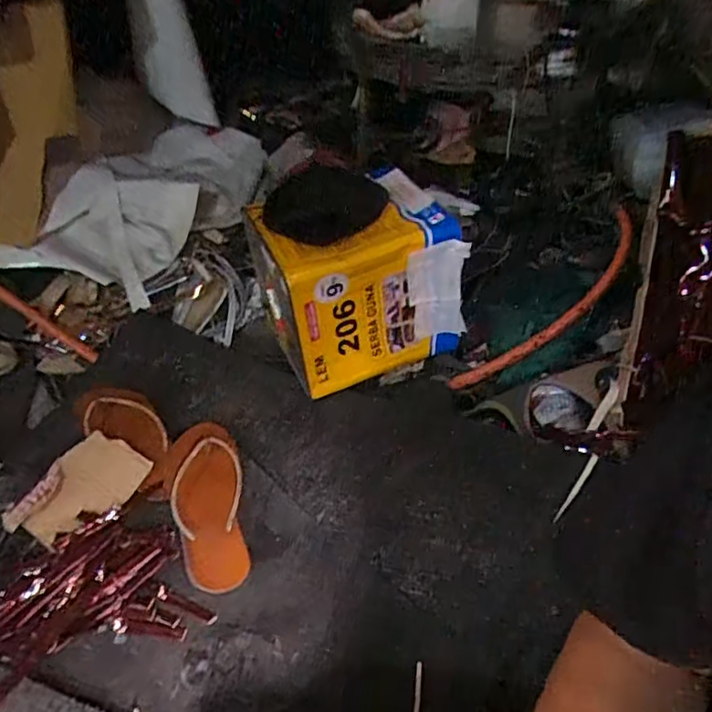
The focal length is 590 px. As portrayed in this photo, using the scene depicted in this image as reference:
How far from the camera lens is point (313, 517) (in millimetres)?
760

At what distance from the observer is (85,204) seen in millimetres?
1054

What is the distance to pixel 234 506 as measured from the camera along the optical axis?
0.738 meters

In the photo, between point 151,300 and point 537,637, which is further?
point 151,300

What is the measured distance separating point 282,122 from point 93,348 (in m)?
0.597

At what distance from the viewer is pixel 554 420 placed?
818 millimetres

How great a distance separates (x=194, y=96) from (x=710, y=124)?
94.9 cm

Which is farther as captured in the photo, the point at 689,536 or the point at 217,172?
the point at 217,172

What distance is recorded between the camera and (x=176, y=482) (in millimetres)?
731

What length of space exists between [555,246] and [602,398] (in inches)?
11.61

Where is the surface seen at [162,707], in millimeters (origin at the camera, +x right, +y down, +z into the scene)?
(-191, 346, 576)

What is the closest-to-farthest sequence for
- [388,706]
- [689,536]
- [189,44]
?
[388,706] < [689,536] < [189,44]

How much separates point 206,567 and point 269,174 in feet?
2.606

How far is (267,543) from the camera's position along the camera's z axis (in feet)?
2.361

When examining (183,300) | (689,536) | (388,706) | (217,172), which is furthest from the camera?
(217,172)

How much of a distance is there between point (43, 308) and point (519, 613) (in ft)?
2.860

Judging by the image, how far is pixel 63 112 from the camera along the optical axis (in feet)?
3.316

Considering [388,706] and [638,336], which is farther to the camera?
[638,336]

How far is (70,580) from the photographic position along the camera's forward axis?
0.664m

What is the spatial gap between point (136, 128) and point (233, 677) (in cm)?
116.4

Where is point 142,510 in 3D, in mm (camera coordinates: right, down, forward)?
(-265, 192, 728)

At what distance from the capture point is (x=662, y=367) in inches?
33.55

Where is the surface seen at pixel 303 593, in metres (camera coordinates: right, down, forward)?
(-0.061, 0.276, 0.679)
